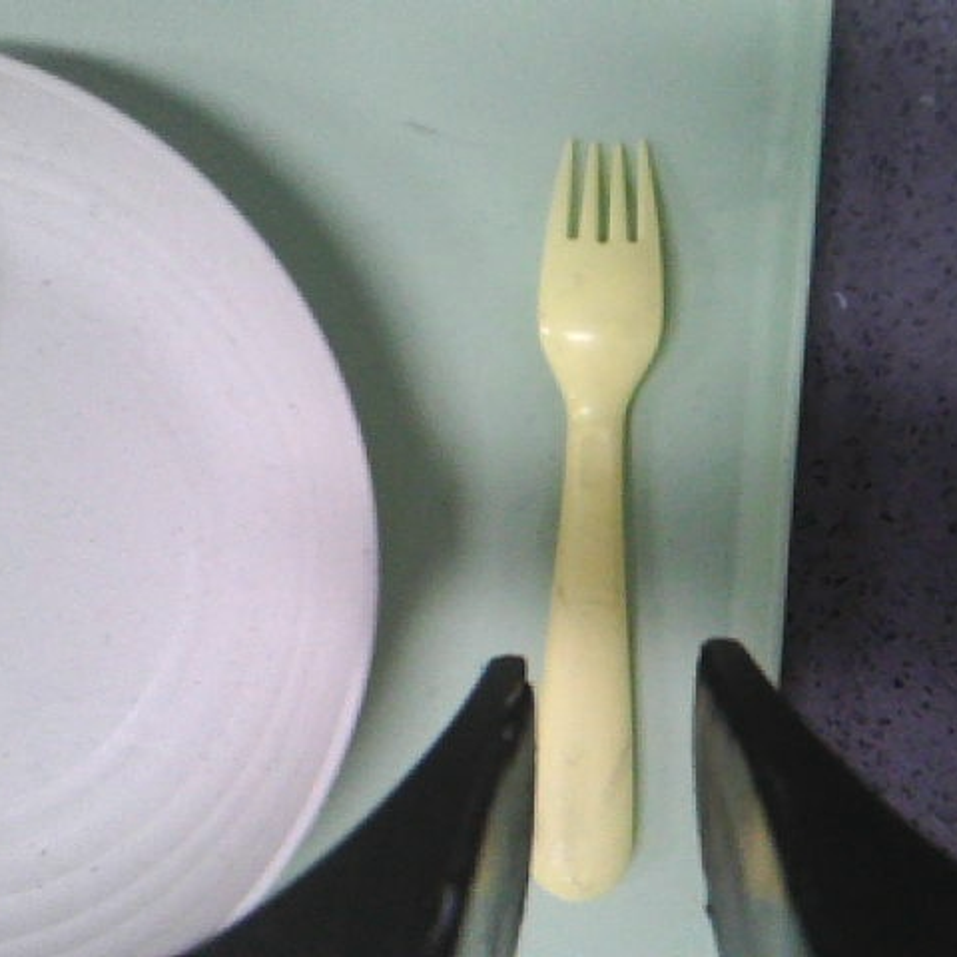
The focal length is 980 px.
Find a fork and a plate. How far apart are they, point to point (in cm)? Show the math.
Fork: at (601, 308), depth ≈ 21.0 cm
Plate: at (180, 533), depth ≈ 20.7 cm
Gap across the image ≈ 10.0 cm
Depth gap = 21.0 - 20.7 = 0.3 cm
Straight-line distance = √(gap across the image² + depth gap²) = √(10.0² + 0.3²) = 10.0 cm
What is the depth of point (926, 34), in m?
0.219
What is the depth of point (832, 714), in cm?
21.5
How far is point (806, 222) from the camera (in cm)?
20.2
